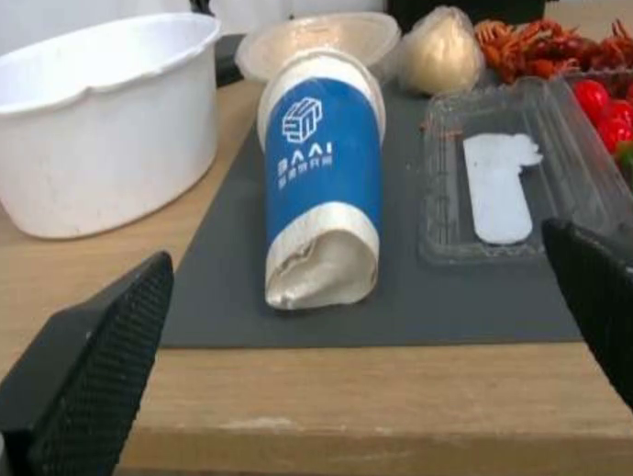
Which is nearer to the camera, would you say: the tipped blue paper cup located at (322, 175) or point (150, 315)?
Point (150, 315) is in front.
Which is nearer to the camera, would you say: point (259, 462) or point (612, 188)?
Point (259, 462) is in front.
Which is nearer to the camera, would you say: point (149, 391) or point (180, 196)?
Point (149, 391) is in front.
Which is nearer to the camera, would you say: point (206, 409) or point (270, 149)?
Point (206, 409) is in front.
